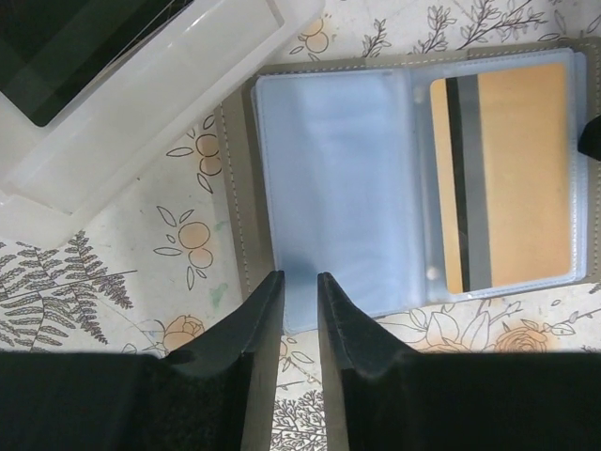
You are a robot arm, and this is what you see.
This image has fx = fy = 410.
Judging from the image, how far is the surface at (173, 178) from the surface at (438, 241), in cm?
approx 11.2 cm
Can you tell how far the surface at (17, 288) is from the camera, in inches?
Its depth is about 6.5 in.
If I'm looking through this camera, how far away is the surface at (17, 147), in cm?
The depth is 14.1 cm.
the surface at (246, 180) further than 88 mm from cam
yes
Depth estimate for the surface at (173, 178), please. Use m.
It's about 0.162 m away.
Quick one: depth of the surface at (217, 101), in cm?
The depth is 12.9 cm.
